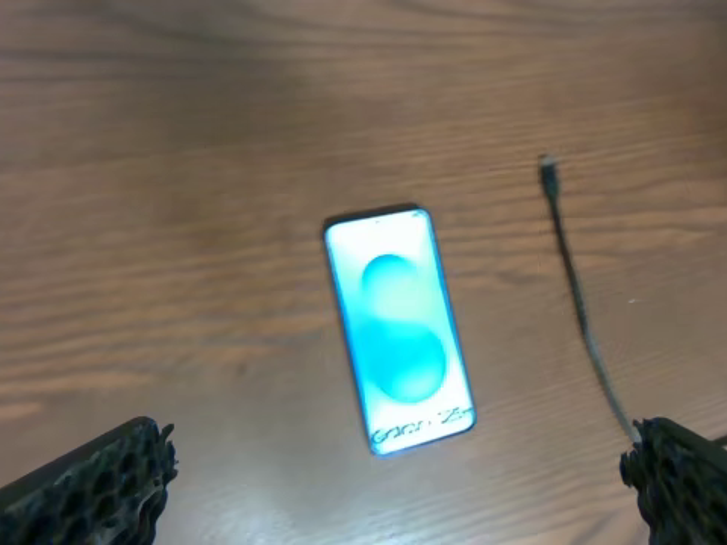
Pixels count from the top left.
Not the length, the width: how wide is the phone at (380, 241)?
Options: 126 mm | 27 mm | 45 mm | 75 mm
Answer:
75 mm
Please, the length of the phone at (380, 241)?
Options: 20 mm | 163 mm | 40 mm | 81 mm
Answer:
163 mm
Range to the phone at (380, 241)?
Options: 339 mm | 213 mm
Answer:
339 mm
